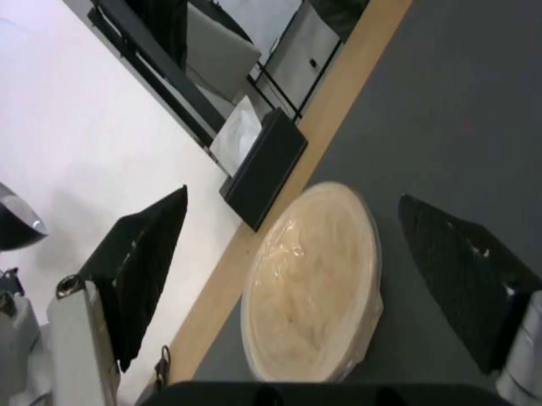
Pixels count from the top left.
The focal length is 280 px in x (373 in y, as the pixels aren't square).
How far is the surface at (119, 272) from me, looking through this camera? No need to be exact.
8 cm
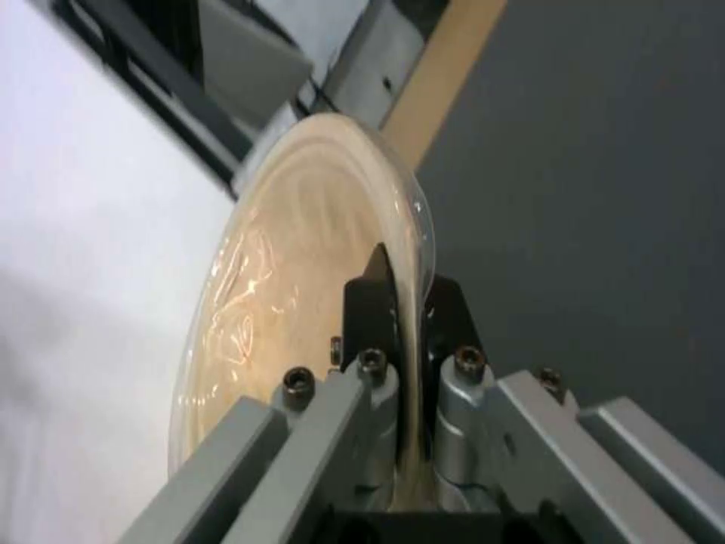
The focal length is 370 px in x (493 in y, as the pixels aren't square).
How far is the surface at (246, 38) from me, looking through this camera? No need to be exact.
151 cm
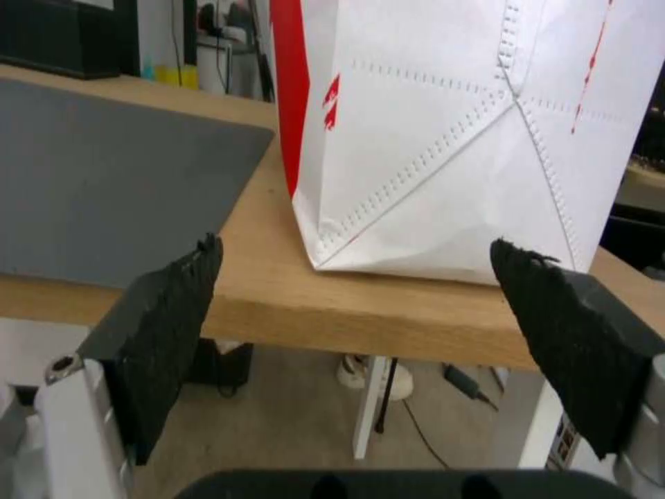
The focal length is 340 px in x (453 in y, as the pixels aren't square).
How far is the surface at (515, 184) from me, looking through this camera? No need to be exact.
20 cm
